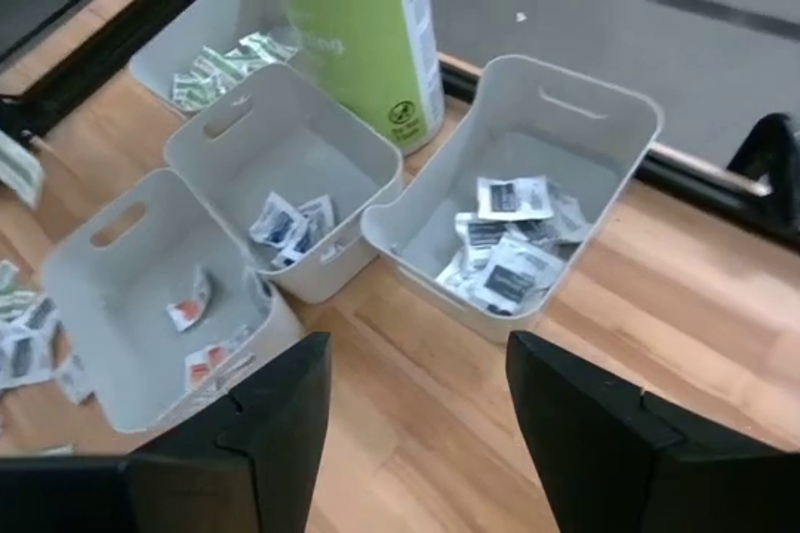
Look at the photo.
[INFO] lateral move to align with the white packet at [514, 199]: Right 97 mm.
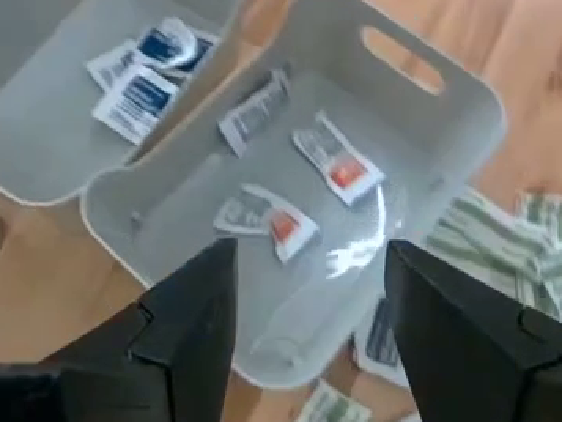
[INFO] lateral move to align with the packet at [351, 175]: Right 44 mm.
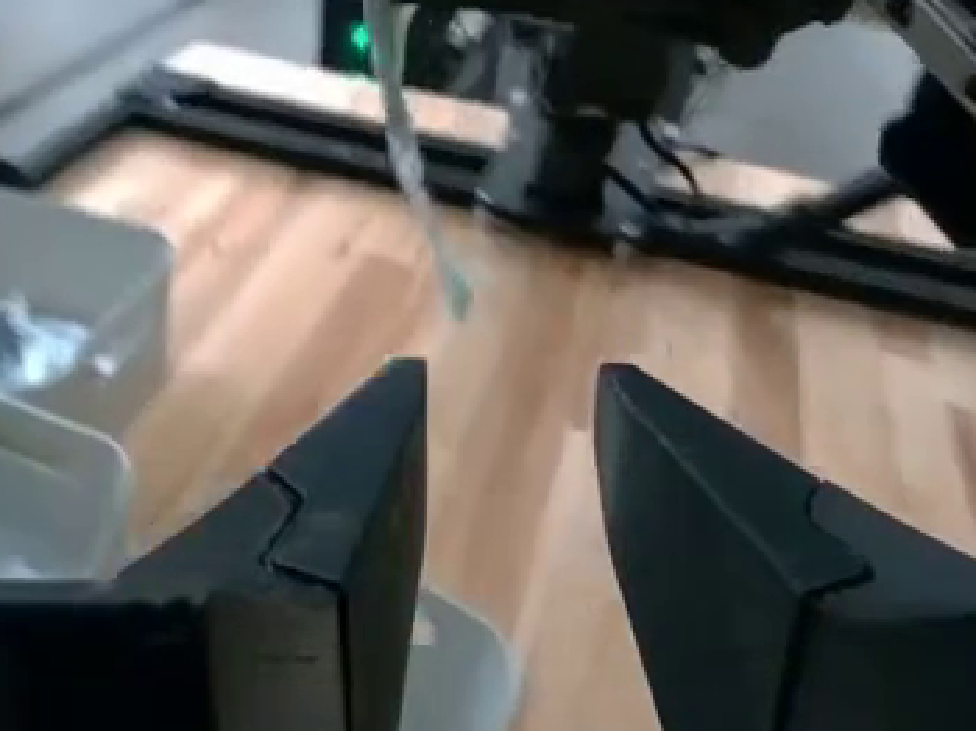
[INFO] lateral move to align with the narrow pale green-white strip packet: Left 19 mm.
